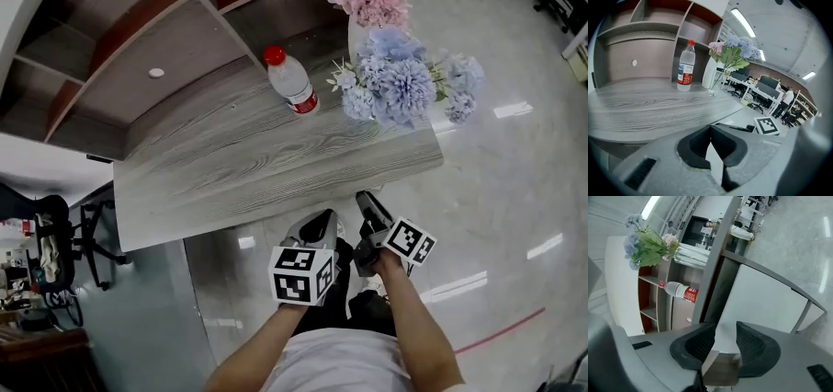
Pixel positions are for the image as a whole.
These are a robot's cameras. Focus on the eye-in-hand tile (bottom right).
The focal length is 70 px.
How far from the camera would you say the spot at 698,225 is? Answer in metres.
around 2.590 metres

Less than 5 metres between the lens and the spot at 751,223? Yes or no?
yes

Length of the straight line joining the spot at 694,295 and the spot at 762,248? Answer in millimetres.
around 1694 millimetres

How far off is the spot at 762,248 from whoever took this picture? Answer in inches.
around 44.4 inches

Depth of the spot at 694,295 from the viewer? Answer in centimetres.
around 30.2 centimetres

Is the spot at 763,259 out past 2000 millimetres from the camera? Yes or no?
no

